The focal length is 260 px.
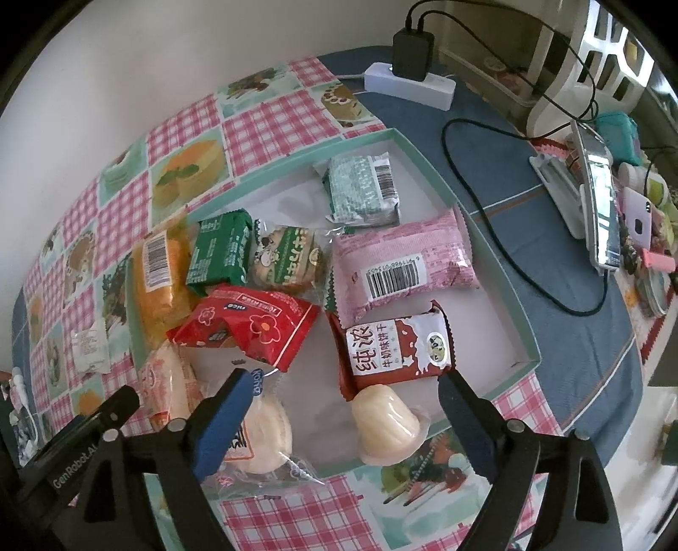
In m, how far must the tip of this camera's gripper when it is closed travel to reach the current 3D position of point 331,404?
0.060

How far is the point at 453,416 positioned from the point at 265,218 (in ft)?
0.683

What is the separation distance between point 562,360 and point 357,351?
186mm

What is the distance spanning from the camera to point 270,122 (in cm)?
25.6

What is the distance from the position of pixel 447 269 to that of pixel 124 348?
0.315 m

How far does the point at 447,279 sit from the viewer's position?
16.5 centimetres

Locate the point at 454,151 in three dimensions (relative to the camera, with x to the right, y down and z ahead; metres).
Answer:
(0.116, -0.154, 0.225)

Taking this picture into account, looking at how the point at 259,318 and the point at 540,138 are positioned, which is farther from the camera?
the point at 540,138

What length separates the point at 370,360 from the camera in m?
0.155

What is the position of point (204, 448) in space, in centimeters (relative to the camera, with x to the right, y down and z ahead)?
(-4.3, 4.6, 6.2)

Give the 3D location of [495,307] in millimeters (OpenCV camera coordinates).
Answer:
(118, 6, 178)

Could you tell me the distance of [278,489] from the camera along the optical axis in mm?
130

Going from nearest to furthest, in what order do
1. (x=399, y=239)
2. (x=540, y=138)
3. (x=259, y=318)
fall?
(x=259, y=318) → (x=399, y=239) → (x=540, y=138)

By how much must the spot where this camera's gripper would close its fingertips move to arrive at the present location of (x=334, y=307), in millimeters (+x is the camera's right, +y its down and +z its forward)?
(-7, -31, 47)

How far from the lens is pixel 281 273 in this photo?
18.0 cm

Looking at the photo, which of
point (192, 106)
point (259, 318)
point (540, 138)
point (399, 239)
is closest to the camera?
point (259, 318)

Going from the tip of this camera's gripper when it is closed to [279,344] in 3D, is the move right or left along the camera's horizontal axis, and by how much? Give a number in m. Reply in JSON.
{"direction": "left", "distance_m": 0.036}

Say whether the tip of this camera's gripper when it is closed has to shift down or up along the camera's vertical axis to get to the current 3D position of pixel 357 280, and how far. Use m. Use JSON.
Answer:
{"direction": "up", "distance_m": 0.048}

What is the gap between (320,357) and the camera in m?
0.183

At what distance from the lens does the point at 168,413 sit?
0.138 m

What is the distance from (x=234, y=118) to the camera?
0.862ft

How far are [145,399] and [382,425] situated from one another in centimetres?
16.6

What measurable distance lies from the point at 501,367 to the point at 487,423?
0.425 ft

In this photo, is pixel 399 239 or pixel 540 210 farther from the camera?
pixel 540 210

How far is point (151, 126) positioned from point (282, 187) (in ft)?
1.099

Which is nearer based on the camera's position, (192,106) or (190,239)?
(190,239)

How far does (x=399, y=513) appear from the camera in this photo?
0.141 metres
